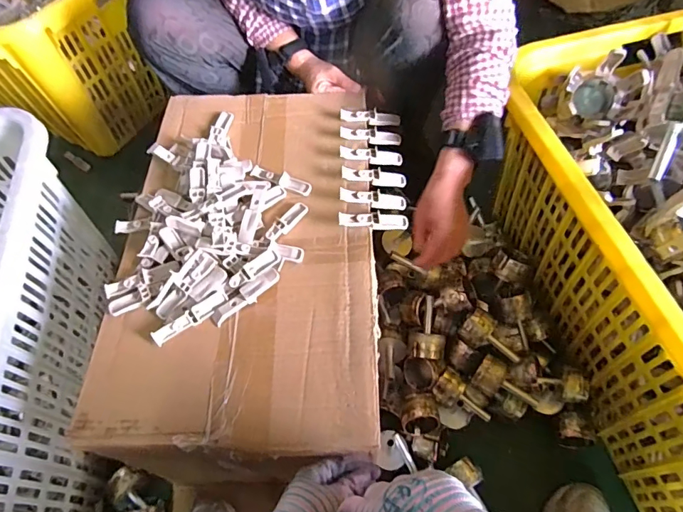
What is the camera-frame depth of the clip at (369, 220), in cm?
64.9
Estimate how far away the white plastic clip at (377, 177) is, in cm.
69.5
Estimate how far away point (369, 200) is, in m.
0.67
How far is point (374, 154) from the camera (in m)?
0.71
